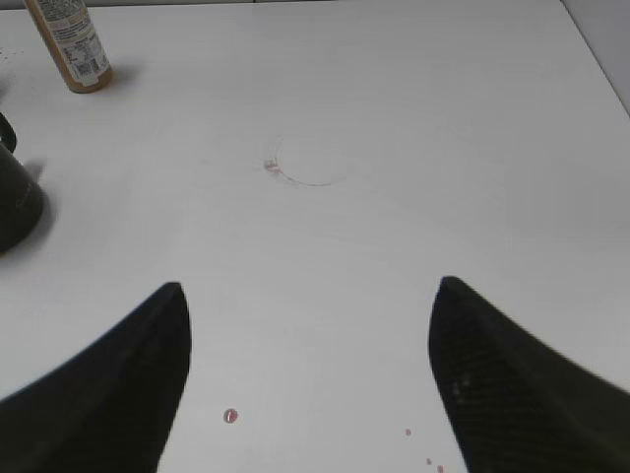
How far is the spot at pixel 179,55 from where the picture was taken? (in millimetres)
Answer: 563 millimetres
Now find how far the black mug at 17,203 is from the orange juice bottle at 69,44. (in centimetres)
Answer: 18.8 centimetres
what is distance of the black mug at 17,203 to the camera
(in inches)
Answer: 15.0 inches
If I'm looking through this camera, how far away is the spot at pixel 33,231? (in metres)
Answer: 0.409 metres
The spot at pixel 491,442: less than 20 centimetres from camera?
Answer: yes
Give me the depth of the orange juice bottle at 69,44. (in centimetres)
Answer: 48.1 centimetres
